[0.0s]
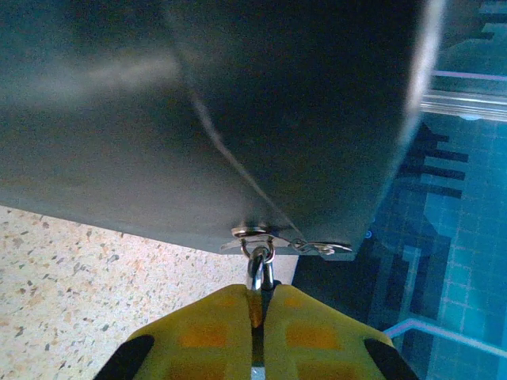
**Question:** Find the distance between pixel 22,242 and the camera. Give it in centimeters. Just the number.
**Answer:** 10.4

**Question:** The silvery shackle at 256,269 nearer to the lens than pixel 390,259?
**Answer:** yes

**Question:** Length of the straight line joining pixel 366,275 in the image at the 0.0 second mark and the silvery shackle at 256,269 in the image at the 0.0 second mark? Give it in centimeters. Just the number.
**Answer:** 67.7

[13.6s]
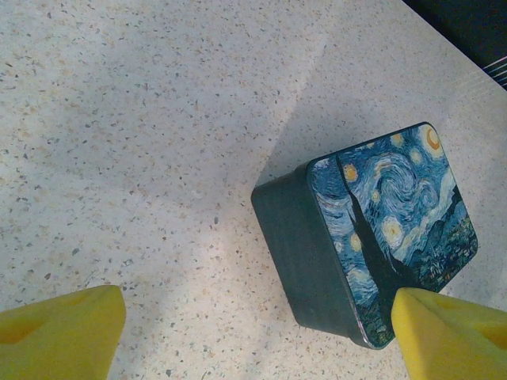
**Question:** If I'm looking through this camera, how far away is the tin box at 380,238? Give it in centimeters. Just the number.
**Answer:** 21.4

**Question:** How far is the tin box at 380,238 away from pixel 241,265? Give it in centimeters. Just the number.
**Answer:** 10.4

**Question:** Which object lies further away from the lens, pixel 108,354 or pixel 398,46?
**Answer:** pixel 398,46

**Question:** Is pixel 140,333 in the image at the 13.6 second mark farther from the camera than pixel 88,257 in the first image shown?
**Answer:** yes

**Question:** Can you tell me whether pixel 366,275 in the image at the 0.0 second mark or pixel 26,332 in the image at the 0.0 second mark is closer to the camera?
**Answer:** pixel 26,332 in the image at the 0.0 second mark

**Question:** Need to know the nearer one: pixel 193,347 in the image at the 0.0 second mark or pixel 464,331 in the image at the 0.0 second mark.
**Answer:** pixel 193,347 in the image at the 0.0 second mark

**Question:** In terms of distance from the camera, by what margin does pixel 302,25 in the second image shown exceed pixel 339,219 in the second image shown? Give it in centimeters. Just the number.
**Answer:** 13.9

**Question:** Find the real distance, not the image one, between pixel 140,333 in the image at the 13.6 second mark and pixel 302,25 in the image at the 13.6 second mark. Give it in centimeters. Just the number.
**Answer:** 33.2

